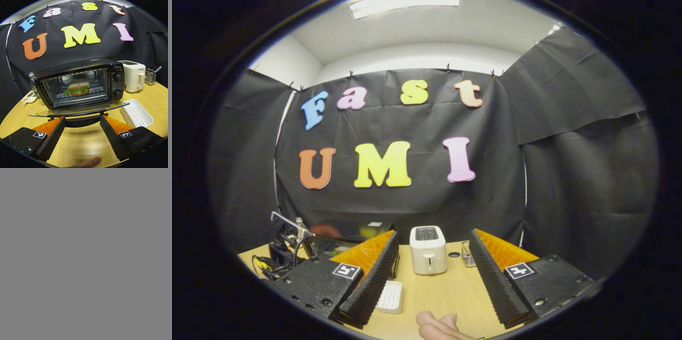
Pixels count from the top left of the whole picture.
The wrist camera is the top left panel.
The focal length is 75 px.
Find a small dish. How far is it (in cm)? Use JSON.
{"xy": [29, 97], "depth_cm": 47.1}
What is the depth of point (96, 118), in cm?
13.7
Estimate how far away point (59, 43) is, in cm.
57.0
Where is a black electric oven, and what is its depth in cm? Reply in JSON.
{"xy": [115, 77], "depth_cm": 24.1}
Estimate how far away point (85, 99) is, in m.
0.32
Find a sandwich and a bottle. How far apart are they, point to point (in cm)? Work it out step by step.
Sandwich: pixel (78, 87), depth ≈ 32.9 cm
Bottle: pixel (32, 82), depth ≈ 32.2 cm
Offset in the image plane ≈ 24.5 cm
Depth offset = 32.9 − 32.2 = 0.7 cm
Straight-line distance = √(offset in the image plane² + depth offset²) = √(24.5² + 0.7²) = 24.5 cm
